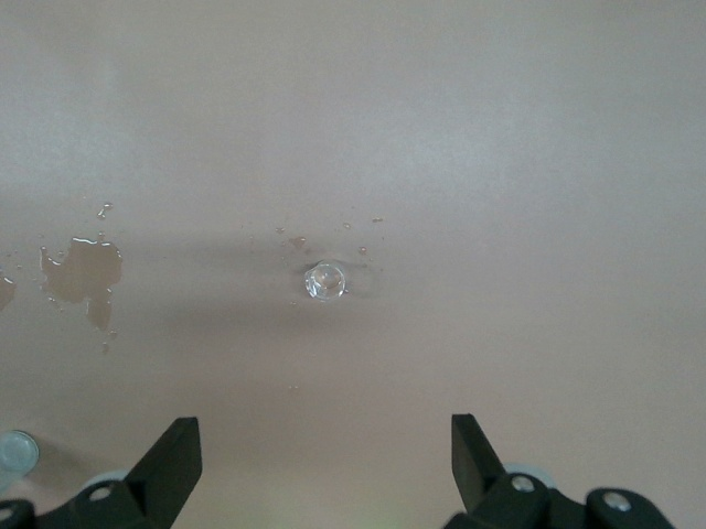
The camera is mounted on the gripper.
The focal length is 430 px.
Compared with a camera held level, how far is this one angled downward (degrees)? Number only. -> 80
